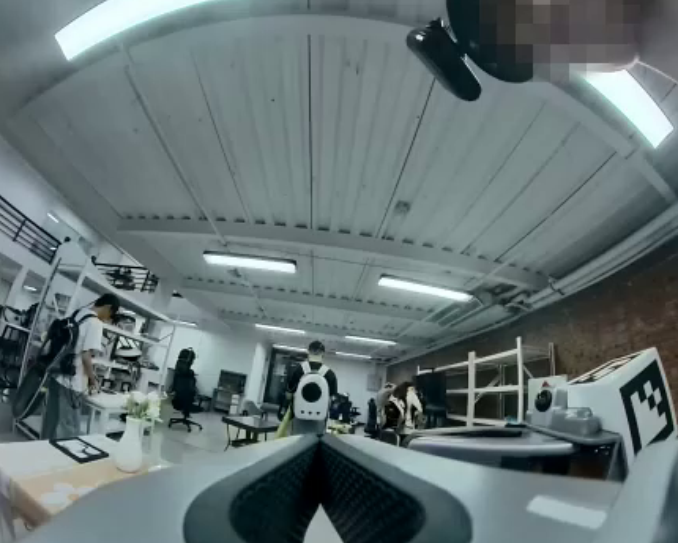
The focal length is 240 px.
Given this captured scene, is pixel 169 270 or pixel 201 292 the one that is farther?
pixel 201 292

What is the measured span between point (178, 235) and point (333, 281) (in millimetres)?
2299

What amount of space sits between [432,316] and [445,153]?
321.0 centimetres

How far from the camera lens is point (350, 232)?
8.859ft

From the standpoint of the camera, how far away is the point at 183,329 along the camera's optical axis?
4.566 metres

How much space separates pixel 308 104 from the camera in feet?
4.902

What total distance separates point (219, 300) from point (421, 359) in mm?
4553

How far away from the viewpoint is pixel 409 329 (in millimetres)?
4703

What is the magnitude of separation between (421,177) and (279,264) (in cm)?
171.1

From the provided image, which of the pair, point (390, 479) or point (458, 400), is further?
point (458, 400)

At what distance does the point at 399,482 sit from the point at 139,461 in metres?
1.036

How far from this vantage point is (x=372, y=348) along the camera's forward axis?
4.903m

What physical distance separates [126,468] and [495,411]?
4.280 metres

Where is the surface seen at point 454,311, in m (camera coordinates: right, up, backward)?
(1.985, -0.632, -3.855)

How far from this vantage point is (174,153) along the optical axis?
5.913 ft

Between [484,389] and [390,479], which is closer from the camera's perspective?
[390,479]

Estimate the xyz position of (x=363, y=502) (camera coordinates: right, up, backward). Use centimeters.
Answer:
(1.0, -7.7, -5.7)

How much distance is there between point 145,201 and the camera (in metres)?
2.323

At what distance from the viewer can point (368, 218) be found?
2.477 m

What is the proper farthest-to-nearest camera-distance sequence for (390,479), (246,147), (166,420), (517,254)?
1. (166,420)
2. (517,254)
3. (246,147)
4. (390,479)

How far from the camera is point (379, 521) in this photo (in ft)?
0.160

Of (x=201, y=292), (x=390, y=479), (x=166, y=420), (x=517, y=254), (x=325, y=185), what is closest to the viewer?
(x=390, y=479)

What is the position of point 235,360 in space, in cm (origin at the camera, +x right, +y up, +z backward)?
(-217.5, -183.7, -446.5)
